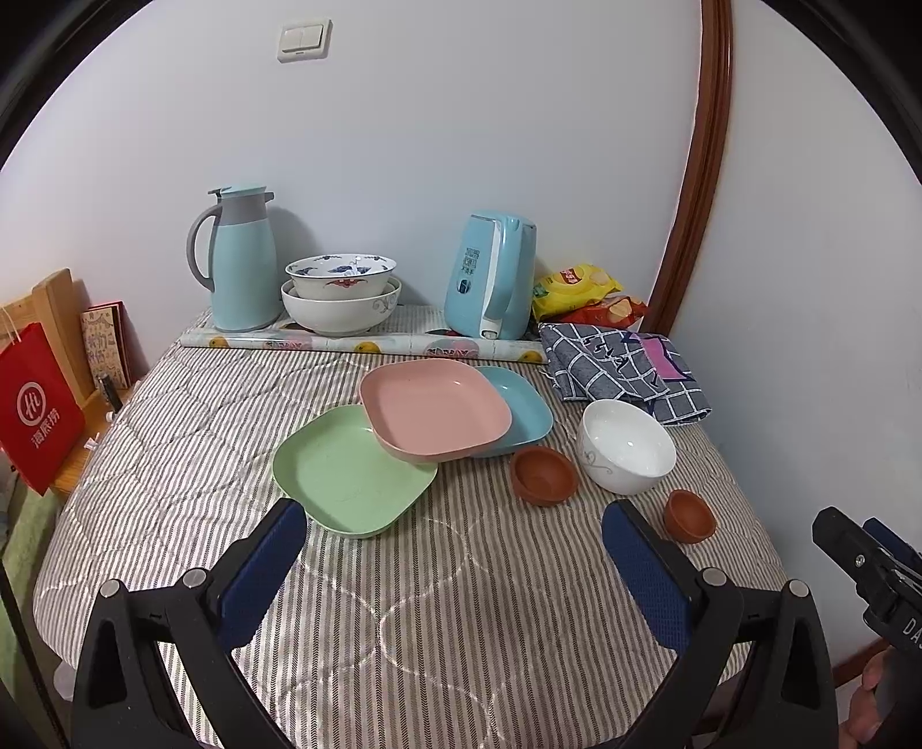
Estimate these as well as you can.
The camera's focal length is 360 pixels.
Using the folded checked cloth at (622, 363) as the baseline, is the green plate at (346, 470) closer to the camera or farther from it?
closer
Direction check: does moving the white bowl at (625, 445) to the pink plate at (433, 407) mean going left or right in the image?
left
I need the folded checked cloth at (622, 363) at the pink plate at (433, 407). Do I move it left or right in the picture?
left
